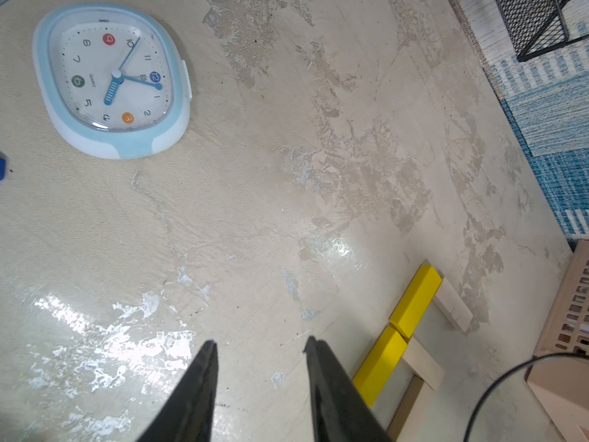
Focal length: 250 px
lateral gap to the yellow block at column 372, row 375 (meters; positive means right):
+0.124
the yellow block at column 372, row 375 up/down from approach axis (gripper frame) (meters; positive means up):
-0.214
fingertips to the yellow block at column 372, row 375 along approach axis (meters):
0.125
